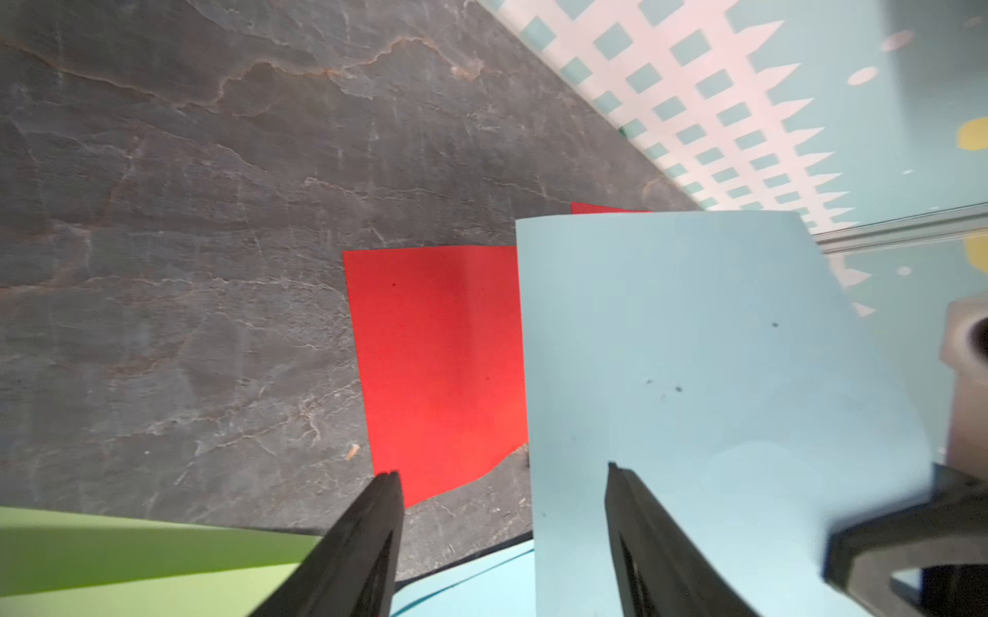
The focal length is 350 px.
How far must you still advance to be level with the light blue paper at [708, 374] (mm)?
49 mm
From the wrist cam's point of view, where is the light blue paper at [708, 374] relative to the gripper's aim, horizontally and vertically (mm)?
right 84 mm, then up 0 mm
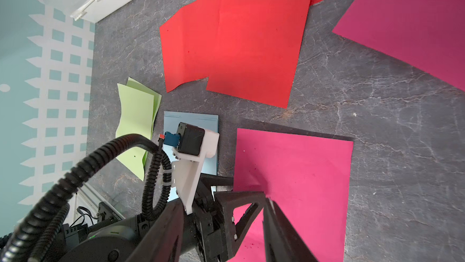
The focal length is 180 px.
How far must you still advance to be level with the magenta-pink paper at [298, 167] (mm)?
130 mm
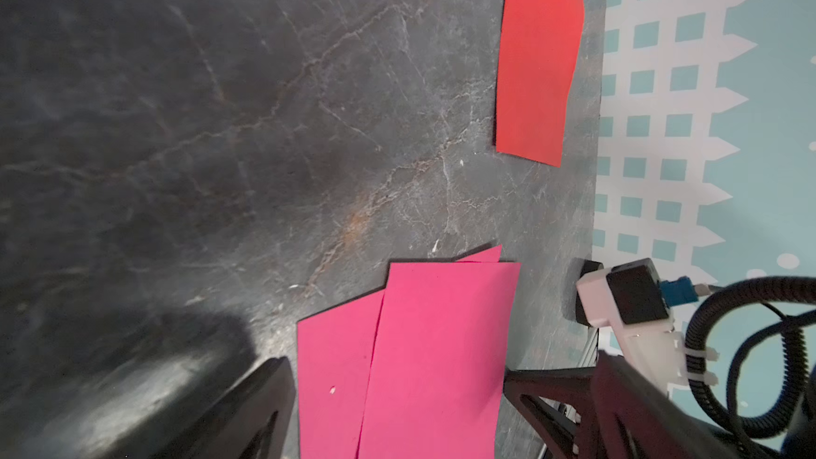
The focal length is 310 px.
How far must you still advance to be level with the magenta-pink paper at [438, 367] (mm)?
59 mm
